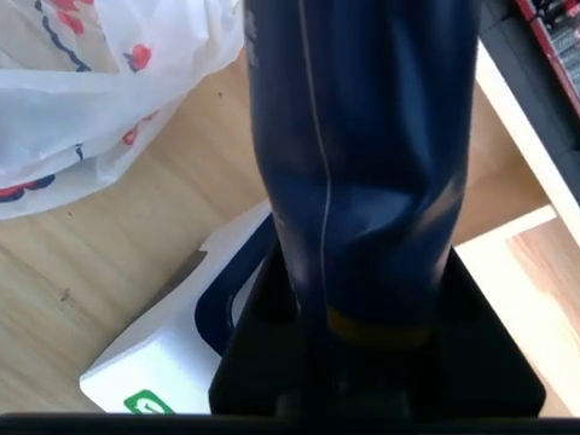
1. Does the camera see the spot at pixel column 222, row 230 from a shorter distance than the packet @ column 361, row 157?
No
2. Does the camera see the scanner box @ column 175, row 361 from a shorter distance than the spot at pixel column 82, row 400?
Yes
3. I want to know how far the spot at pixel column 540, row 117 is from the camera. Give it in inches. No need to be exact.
It's about 76 in away.
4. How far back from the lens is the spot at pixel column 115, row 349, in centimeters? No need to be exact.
16 cm, roughly.
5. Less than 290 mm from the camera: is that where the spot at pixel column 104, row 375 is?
Yes
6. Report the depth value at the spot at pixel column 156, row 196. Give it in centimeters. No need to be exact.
The depth is 24 cm.
